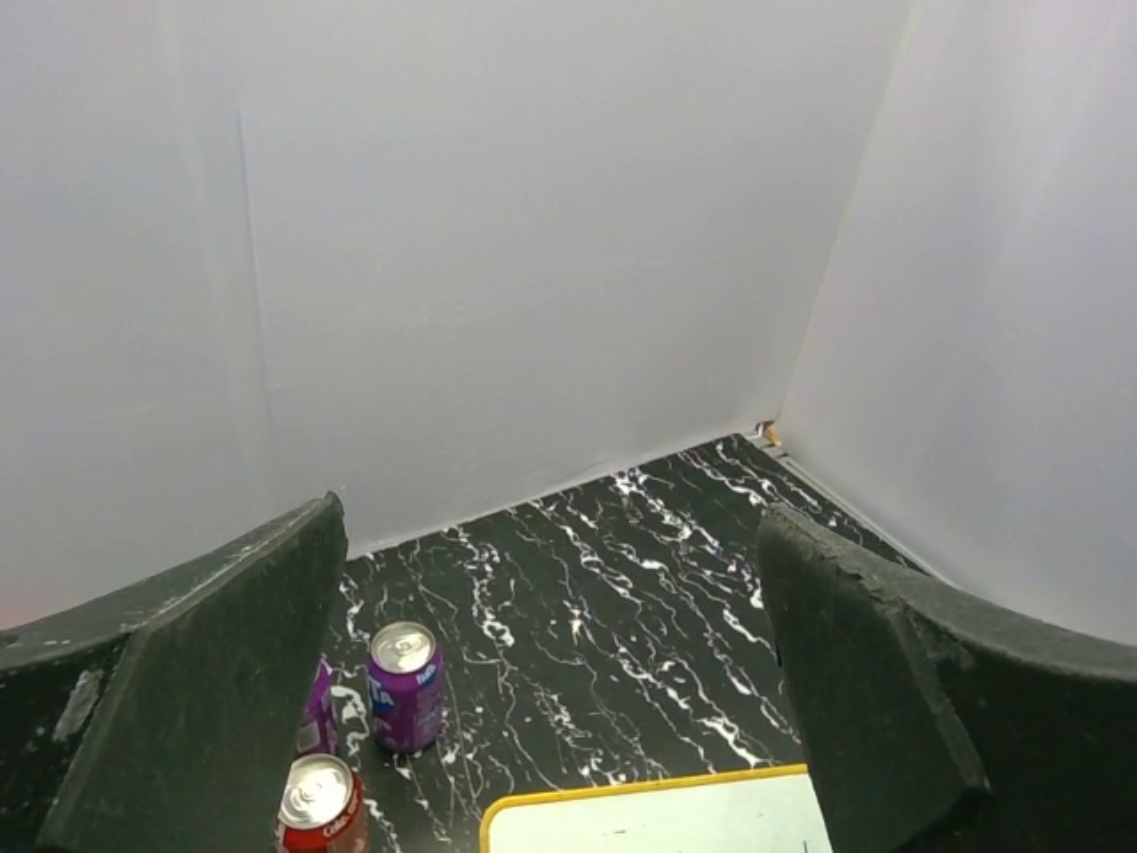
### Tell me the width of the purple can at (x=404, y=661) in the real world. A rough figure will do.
6 cm.

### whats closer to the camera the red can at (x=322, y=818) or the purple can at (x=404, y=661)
The red can.

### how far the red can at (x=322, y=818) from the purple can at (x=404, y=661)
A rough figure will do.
14 cm.

